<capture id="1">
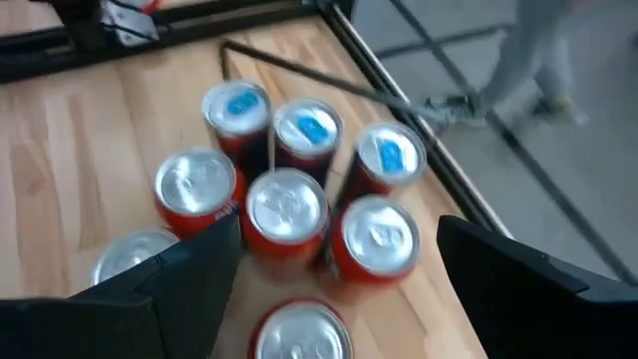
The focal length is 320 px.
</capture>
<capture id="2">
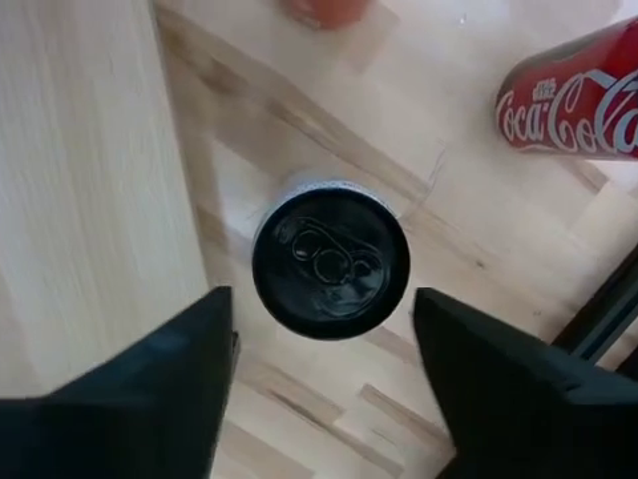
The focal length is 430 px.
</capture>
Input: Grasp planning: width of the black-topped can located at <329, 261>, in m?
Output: 0.054 metres
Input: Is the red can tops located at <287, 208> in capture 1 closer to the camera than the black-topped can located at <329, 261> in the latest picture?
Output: no
